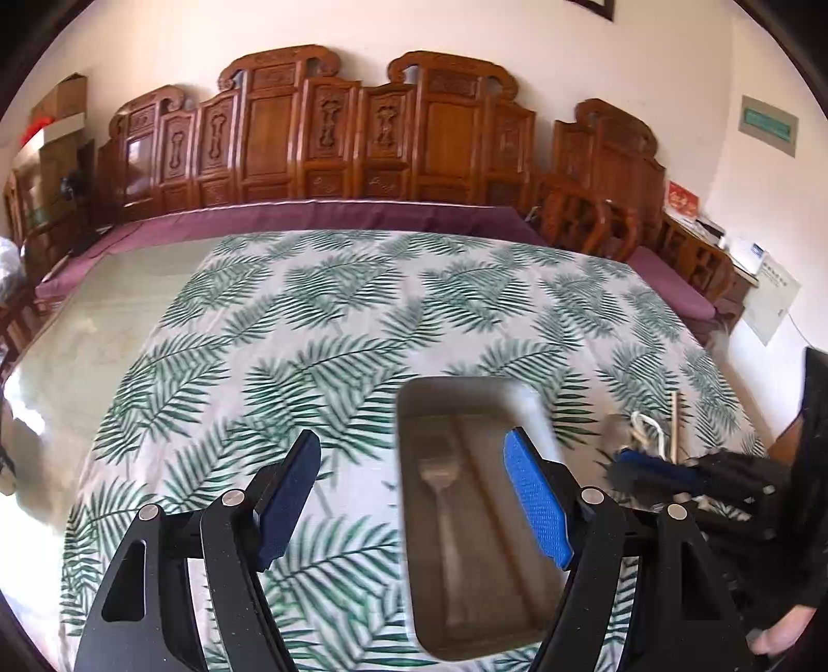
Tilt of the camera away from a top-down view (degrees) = 50
